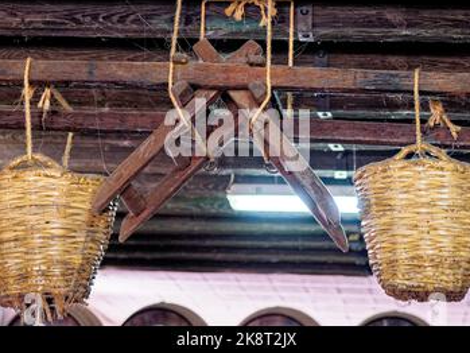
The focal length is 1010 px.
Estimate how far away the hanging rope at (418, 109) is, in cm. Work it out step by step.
Endpoints: (415, 68), (419, 149)
Physical size ≈ 26.6 cm
Apparent size = √((419 - 415)² + (149 - 68)²) = 81 px
Depth = focal length × physical size / apparent size = 1010 × 26.6 / 81 = 331.7 cm
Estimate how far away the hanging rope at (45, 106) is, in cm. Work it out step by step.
Endpoints: (28, 57), (67, 168)
Physical size ≈ 40.7 cm
Apparent size = √((67 - 28)² + (168 - 57)²) = 118 px
Depth = focal length × physical size / apparent size = 1010 × 40.7 / 118 = 348.4 cm
